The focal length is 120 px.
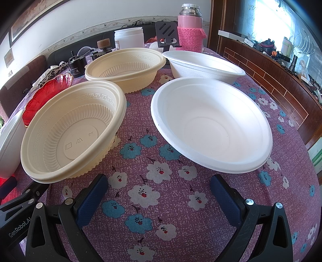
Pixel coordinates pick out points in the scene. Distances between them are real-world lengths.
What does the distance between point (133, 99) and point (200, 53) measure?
10.35 inches

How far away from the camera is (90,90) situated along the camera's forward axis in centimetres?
14.4

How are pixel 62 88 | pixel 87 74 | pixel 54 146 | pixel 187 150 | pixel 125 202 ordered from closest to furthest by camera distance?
pixel 187 150, pixel 125 202, pixel 54 146, pixel 87 74, pixel 62 88

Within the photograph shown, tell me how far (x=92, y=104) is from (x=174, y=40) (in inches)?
10.11

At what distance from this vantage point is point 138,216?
0.09m

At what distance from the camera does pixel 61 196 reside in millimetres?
94

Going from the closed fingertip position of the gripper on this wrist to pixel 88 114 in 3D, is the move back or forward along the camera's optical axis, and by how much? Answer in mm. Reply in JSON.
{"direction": "forward", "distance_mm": 33}

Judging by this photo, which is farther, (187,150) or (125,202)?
(125,202)

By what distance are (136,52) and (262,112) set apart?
0.26 meters

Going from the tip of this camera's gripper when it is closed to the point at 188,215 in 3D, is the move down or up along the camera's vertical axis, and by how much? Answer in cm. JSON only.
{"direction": "down", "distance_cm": 3.0}

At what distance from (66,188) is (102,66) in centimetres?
22.9

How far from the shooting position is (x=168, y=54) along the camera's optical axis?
0.19 meters

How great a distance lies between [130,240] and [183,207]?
0.183ft

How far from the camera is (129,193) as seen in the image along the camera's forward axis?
0.342 feet

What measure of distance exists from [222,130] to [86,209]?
0.532ft

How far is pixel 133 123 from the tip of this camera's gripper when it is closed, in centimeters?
7.1

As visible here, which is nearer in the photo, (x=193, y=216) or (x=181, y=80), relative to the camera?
(x=193, y=216)

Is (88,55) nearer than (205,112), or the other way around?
(205,112)

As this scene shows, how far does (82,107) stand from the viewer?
15.6 cm

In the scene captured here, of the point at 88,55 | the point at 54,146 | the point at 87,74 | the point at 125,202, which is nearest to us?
the point at 125,202

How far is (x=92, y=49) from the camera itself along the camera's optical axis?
0.875ft

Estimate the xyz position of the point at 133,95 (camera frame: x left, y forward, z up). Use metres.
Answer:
(0.041, 0.192, 0.071)

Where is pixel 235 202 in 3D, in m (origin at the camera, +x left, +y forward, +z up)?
(-0.053, 0.065, -0.043)

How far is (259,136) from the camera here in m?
0.10

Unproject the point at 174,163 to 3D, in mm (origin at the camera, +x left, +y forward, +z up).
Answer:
(-15, 122, -25)

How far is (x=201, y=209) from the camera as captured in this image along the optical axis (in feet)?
0.31

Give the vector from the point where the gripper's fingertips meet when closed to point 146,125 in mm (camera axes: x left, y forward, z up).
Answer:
(16, 23, 53)
